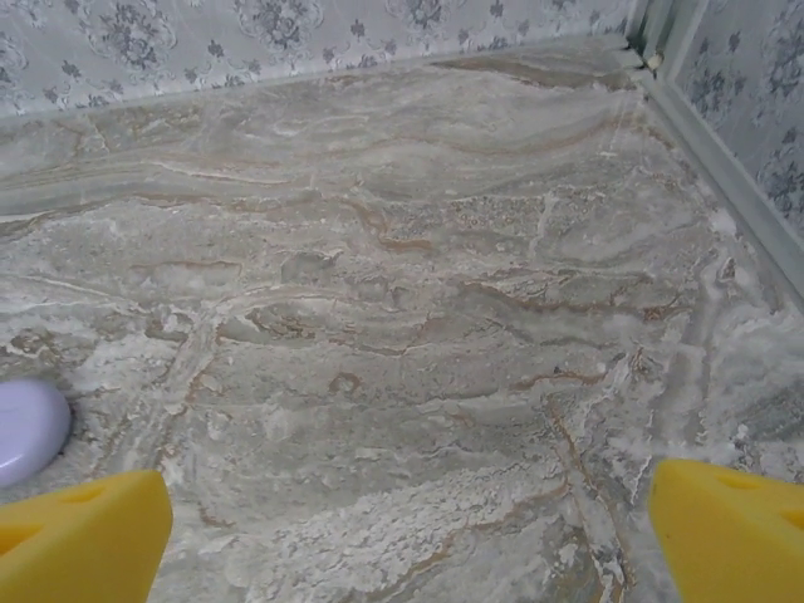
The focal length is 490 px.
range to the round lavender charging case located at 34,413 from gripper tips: 21.4 centimeters.
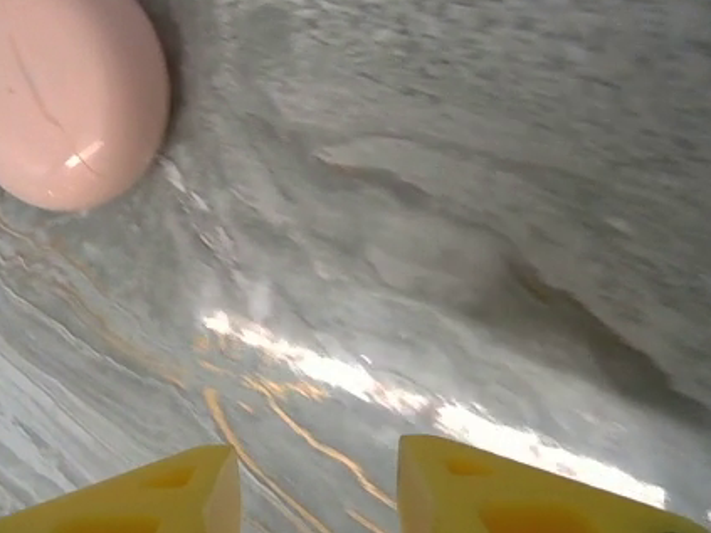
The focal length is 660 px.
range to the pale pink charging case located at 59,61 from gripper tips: 8.4 centimeters.
